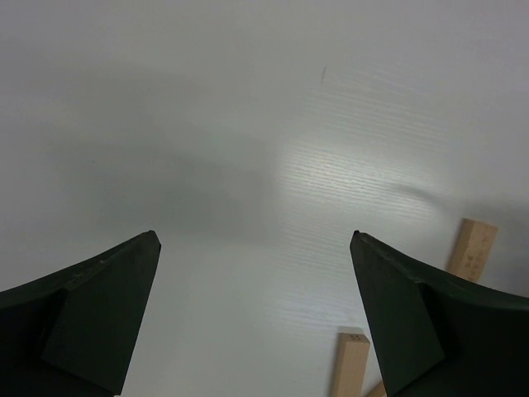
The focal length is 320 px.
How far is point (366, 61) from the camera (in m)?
0.278
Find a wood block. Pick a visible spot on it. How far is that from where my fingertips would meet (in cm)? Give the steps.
Where the fingertips would meet: at (252, 239), depth ~ 14.9 cm
Wood block: at (353, 346), depth ~ 30.7 cm
Forward = object depth - fingertip depth = 30.7 - 14.9 = 15.8 cm
Right of the fingertips ~ 8.8 cm
Down from the fingertips ~ 12.3 cm
Total distance = sqrt(forward**2 + right**2 + down**2) = sqrt(15.8**2 + 8.8**2 + 12.3**2) = 21.9 cm
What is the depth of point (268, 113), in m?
0.279
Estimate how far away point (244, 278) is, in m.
0.301
